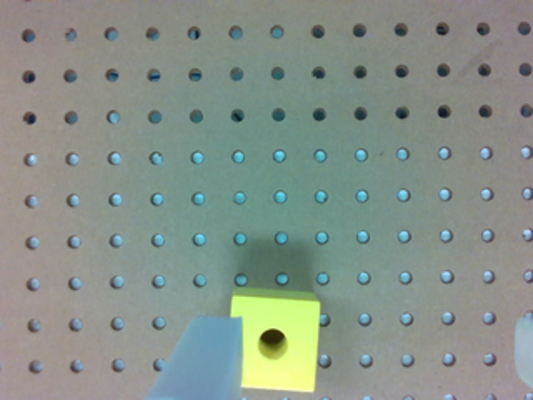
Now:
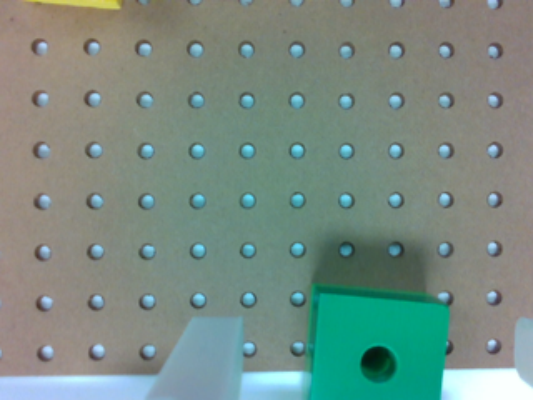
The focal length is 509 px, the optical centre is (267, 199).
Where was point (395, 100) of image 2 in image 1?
out of view
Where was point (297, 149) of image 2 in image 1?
out of view
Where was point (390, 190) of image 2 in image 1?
out of view
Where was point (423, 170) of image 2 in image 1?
out of view
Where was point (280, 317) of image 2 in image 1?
out of view
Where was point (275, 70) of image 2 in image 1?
out of view
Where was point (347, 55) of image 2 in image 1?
out of view
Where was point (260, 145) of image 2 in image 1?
out of view
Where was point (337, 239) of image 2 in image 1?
out of view
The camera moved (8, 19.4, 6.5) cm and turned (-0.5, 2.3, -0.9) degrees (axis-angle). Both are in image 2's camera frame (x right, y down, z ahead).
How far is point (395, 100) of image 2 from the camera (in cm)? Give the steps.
In image 1: out of view, so can't triangulate
Depth ≈ 25.4 cm
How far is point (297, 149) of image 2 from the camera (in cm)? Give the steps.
In image 1: out of view, so can't triangulate
Depth ≈ 25.3 cm
